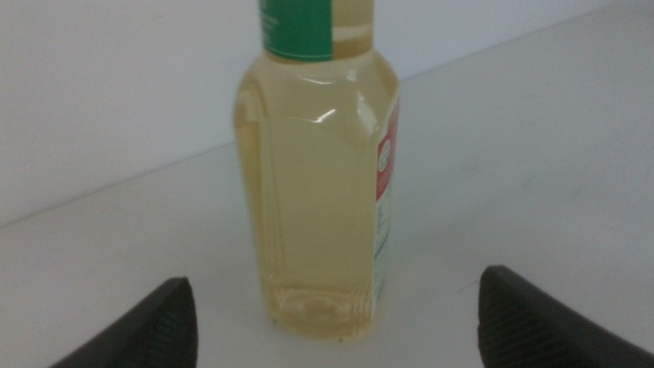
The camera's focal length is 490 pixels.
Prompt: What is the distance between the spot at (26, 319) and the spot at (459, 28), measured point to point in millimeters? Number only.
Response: 419

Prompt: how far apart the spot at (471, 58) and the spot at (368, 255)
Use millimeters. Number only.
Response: 348

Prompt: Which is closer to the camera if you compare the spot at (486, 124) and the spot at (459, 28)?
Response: spot at (486, 124)

